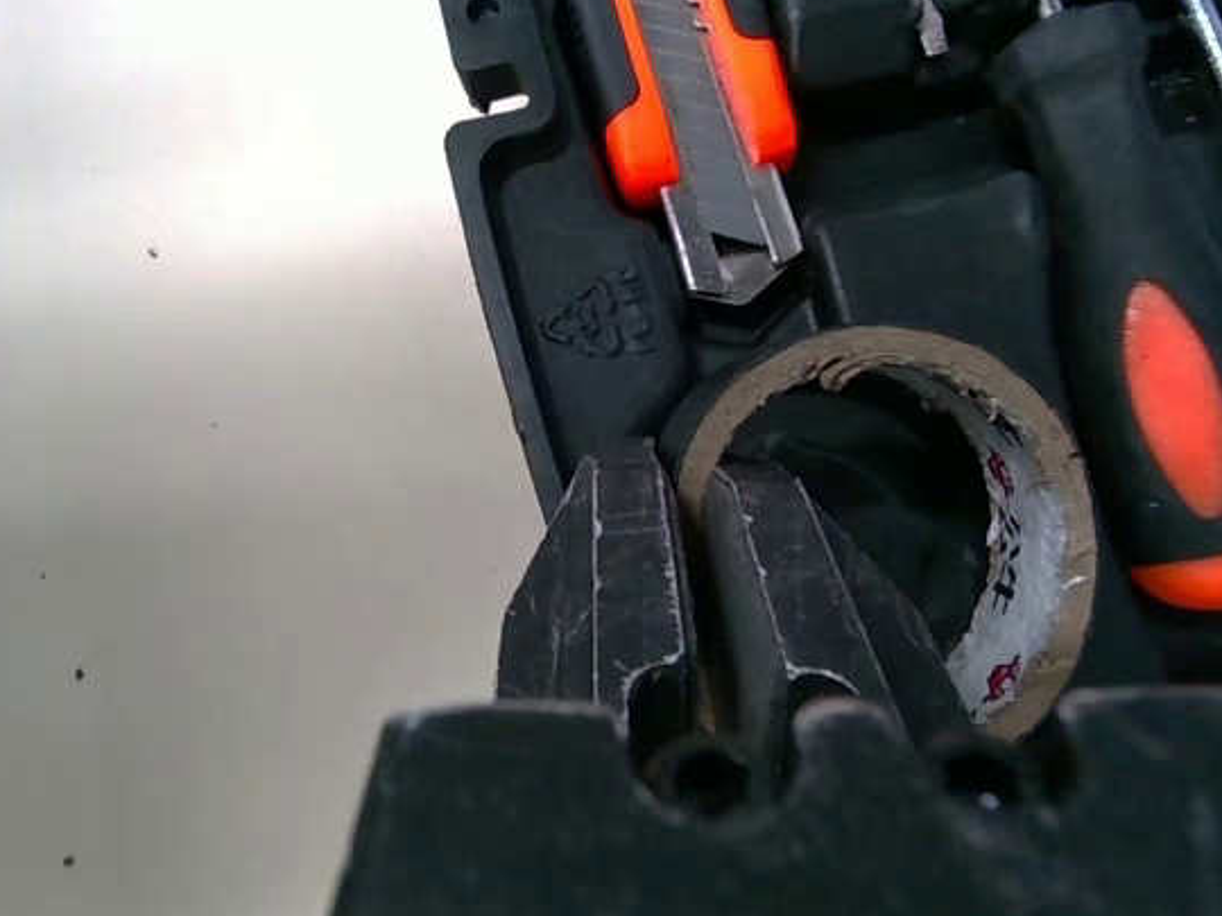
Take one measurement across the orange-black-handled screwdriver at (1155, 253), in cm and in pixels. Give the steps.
Real size ≈ 2.4 cm
Opposite edges: (1055, 281), (1217, 237)
Size in pixels = √((1217 − 1055)² + (281 − 237)²) = 168 px
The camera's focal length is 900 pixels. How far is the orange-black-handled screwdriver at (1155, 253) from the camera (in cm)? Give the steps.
Distance from the camera = focal length × real size / size in pixels = 900 × 2.4 / 168 = 12.9 cm
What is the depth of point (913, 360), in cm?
10.2
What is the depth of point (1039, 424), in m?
0.100
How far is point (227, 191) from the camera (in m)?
0.158
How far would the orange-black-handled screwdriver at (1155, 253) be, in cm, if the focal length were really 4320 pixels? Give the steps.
Distance from the camera = focal length × real size / size in pixels = 4320 × 2.4 / 168 = 61.7 cm
